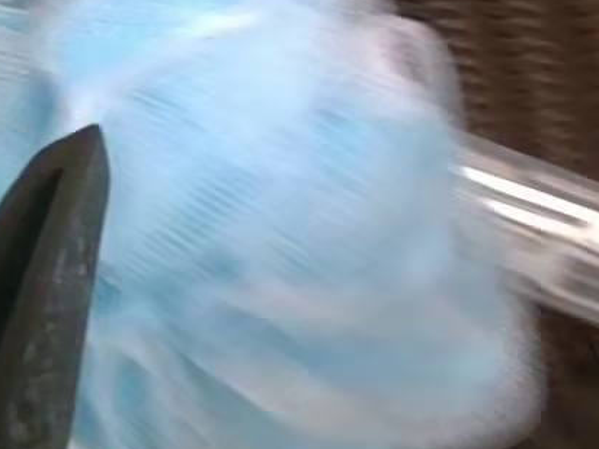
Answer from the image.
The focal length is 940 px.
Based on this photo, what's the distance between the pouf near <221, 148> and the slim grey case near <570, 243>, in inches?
4.8 in.
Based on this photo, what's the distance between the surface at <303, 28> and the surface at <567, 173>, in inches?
4.5 in.
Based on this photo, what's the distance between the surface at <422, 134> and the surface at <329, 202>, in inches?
0.9 in.
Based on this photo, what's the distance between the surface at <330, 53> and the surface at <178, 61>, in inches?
1.1 in.
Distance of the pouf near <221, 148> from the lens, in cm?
17.1 cm.
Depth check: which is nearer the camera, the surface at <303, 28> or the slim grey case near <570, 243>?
The surface at <303, 28>.
